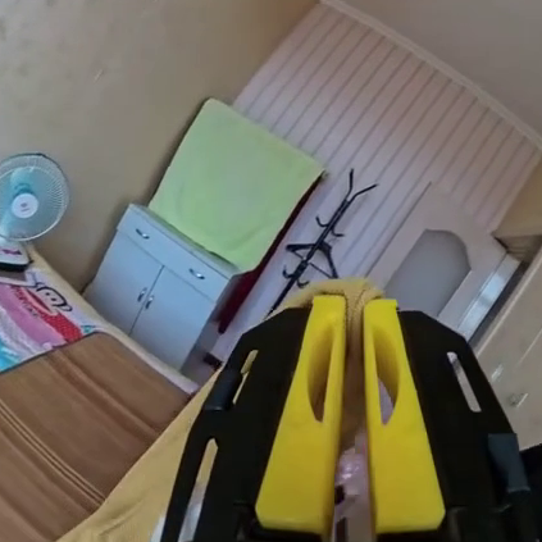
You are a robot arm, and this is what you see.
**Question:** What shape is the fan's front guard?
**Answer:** The fan's front guard is round.

**Question:** From the camera's point of view, is the coat stand located at [323, 244] more than 1.7 m away?
**Answer:** yep

**Question:** Check which of the spot at pixel [411, 276] and the spot at pixel [132, 424] is farther from the camera. Tell me briefly.
**Answer:** The farther one is the spot at pixel [411, 276].

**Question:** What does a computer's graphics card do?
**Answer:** It produces the images that are shown on the screen.

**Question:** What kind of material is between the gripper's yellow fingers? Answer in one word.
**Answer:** Fabric

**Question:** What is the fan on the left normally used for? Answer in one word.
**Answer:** Cooling

